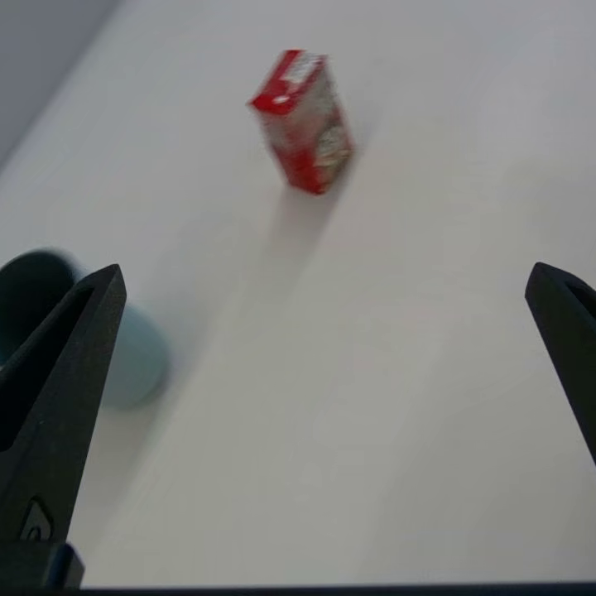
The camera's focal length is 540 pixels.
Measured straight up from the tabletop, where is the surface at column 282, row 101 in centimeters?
8.3 cm

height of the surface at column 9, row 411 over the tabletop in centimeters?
24.0 cm

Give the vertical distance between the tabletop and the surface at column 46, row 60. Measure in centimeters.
2.3 cm

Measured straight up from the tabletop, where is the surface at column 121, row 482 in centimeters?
0.0 cm

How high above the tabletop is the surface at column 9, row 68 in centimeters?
4.5 cm

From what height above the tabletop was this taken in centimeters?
30.5 cm

